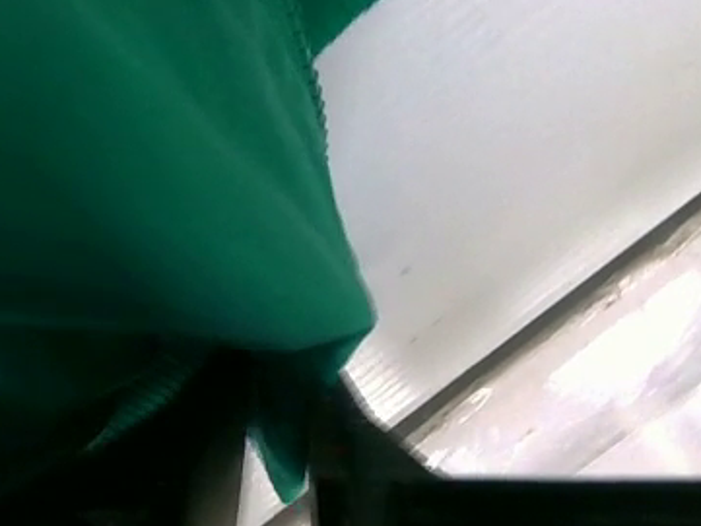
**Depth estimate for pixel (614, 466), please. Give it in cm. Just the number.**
36.1

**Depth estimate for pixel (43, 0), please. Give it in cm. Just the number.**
9.1

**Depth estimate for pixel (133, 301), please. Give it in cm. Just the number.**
12.9

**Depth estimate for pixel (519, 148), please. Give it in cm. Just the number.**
16.9

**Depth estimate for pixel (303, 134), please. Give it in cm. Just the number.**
12.2

